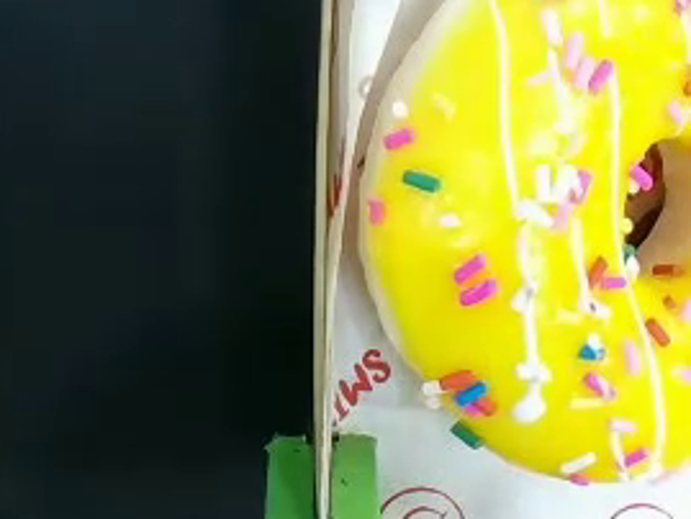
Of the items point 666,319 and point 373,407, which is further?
point 373,407

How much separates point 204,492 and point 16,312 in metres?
0.053

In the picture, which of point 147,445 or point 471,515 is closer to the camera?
point 471,515

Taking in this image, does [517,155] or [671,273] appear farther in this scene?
[671,273]

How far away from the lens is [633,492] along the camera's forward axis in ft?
0.508

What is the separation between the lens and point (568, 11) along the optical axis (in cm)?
11.1

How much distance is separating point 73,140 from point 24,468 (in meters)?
0.067

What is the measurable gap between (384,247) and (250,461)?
85 mm

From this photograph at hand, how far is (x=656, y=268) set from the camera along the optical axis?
0.135 m

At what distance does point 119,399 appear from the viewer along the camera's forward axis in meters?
0.179

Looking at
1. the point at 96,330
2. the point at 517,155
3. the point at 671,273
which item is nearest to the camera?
the point at 517,155

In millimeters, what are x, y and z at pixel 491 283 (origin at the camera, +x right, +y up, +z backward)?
(18, -3, -114)

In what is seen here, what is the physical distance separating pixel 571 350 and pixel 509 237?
0.018 meters

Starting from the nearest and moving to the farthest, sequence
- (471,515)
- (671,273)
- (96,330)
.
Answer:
(671,273) < (471,515) < (96,330)

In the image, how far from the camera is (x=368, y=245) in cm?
12.1

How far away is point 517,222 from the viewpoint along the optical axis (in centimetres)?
11.2

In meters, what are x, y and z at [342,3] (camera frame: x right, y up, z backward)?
(0.000, 0.034, -0.119)

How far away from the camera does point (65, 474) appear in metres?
0.180

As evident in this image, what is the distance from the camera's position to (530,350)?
4.63 inches

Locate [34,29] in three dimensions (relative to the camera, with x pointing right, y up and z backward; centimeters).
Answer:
(-5.7, 4.1, -15.9)

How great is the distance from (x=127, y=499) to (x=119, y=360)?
3.0cm

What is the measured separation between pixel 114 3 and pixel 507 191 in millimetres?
89

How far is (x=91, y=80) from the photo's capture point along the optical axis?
164 mm
